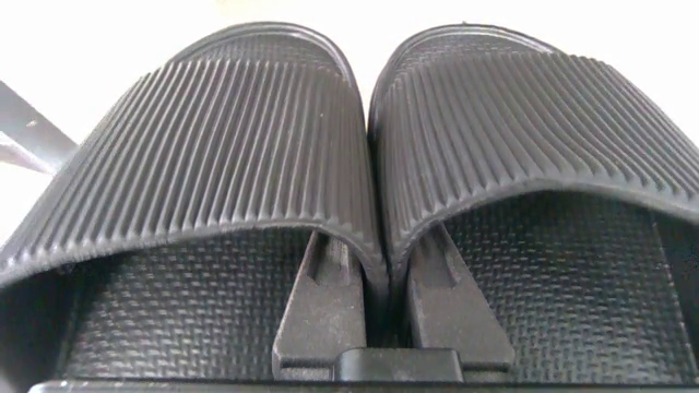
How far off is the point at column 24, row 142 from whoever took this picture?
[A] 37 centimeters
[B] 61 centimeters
A
